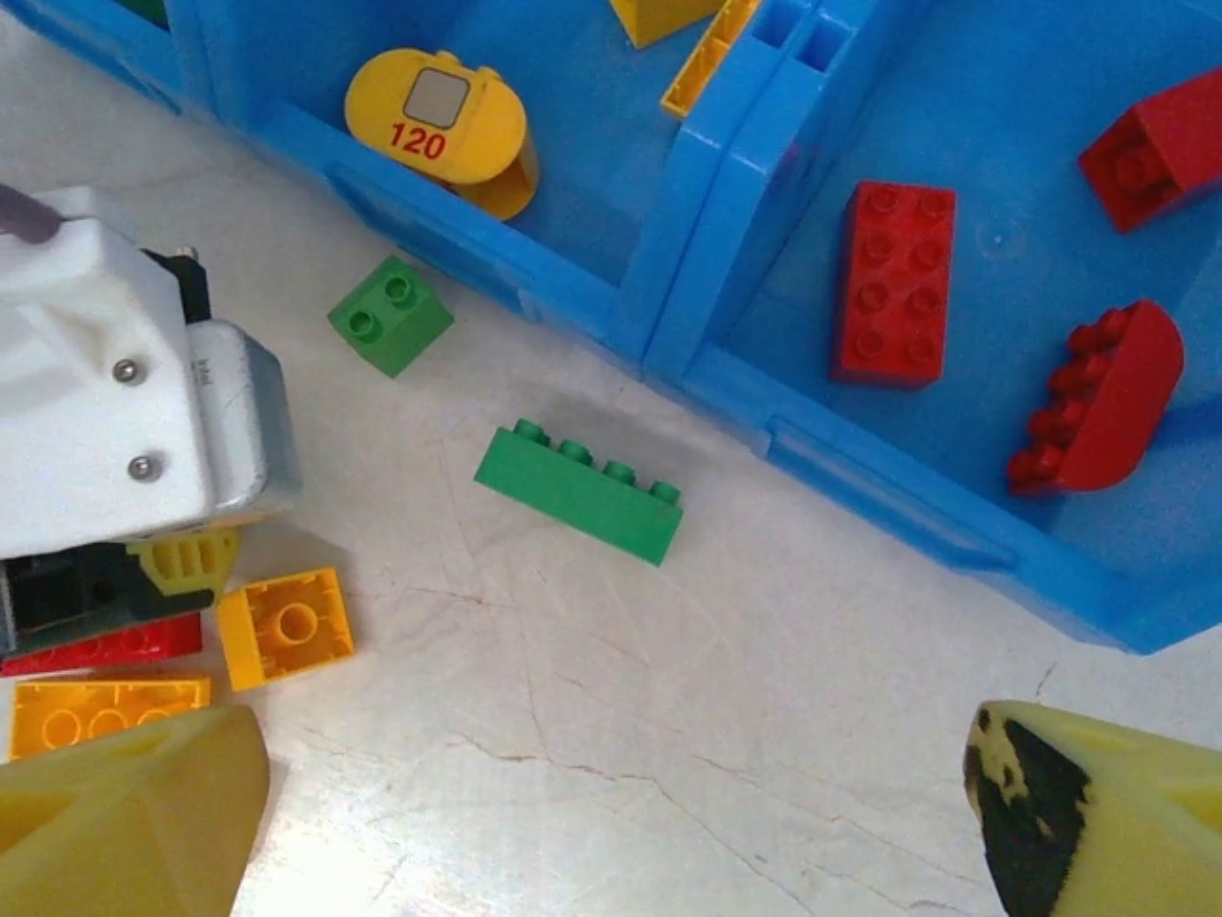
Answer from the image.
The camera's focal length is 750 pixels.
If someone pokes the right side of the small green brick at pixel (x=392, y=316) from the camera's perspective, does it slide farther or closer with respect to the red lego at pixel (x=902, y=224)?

Farther.

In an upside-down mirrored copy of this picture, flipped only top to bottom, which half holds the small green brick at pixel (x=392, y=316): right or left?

Left.

